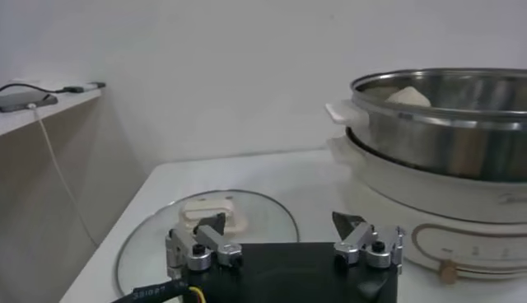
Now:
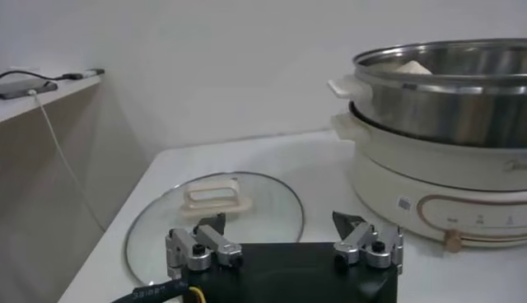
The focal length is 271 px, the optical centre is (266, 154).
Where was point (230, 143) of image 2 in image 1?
[227, 160]
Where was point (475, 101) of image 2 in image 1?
[469, 135]
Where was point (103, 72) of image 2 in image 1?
[104, 85]
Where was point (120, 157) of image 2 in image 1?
[116, 170]
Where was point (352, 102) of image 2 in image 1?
[348, 128]
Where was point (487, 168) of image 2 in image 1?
[481, 200]
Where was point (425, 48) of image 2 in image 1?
[421, 74]
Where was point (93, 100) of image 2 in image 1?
[92, 113]
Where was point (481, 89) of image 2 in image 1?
[475, 123]
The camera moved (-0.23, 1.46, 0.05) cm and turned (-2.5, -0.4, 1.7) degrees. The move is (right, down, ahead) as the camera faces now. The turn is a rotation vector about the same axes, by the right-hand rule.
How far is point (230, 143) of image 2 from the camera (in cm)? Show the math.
In image 1: (227, 160)
Lens distortion: small
Without the rotation = (227, 160) rotated by (2.5, 0.4, -1.7) degrees = (229, 149)
Shift in y = 149 - 143 = 6 px, too small to triangulate
Depth ≈ 71.5 cm
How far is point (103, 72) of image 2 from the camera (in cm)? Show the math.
In image 1: (104, 85)
Lens distortion: small
Without the rotation = (104, 85) rotated by (2.5, 0.4, -1.7) degrees = (103, 77)
Shift in y = 77 - 72 = 5 px, too small to triangulate
Depth ≈ 63.6 cm
